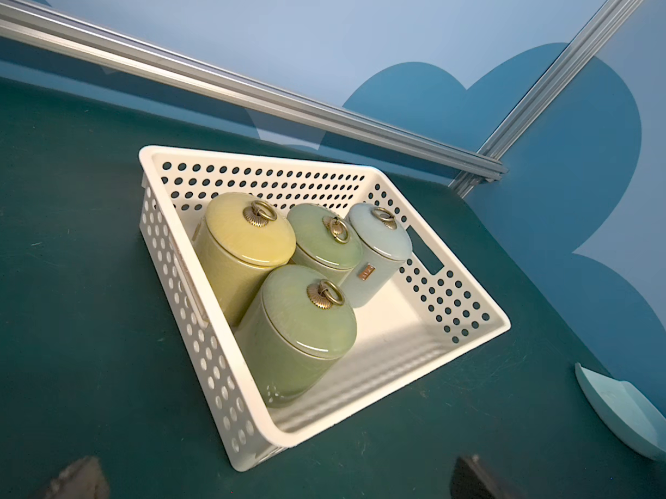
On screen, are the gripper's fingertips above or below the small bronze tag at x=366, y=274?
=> Below
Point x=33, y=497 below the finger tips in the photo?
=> Yes
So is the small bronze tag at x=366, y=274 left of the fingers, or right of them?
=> Right
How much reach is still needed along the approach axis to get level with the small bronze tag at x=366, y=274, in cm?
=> 26.5 cm
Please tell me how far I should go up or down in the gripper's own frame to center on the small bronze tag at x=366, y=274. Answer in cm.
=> Down by 10.0 cm
